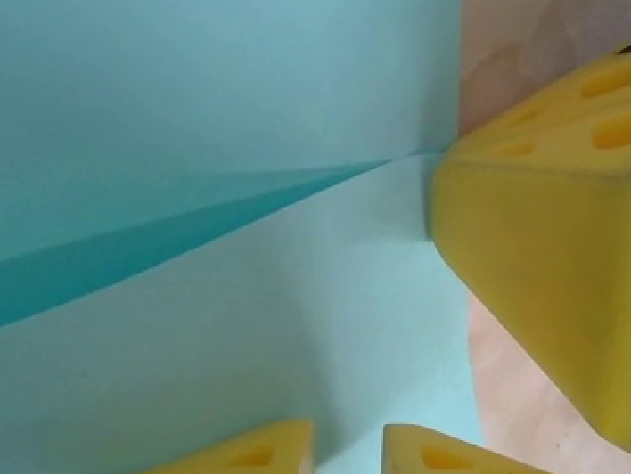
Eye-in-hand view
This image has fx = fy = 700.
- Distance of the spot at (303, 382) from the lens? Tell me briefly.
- Approximately 103 mm.
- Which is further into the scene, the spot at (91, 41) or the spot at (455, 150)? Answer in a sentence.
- The farther one is the spot at (455, 150).
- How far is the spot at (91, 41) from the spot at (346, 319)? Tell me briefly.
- Straight line: 53 mm.
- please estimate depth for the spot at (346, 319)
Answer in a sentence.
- I'd estimate 105 mm.
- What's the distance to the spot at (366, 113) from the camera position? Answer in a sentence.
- Its depth is about 96 mm.
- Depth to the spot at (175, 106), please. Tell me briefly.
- Somewhere near 80 mm.
